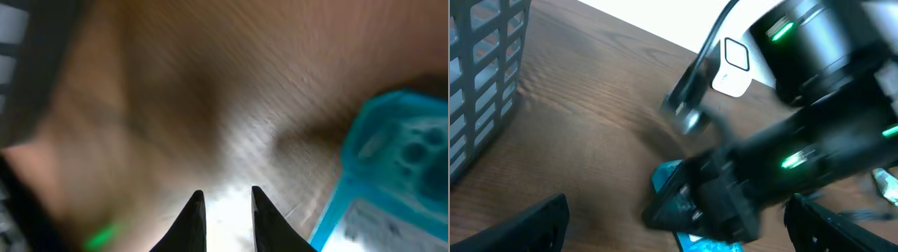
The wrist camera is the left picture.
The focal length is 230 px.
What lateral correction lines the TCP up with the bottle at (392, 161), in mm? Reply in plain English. Approximately 72 mm to the right.
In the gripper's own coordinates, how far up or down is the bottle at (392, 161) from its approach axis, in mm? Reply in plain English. Just 18 mm up.
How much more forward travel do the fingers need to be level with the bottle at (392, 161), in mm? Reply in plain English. About 9 mm.
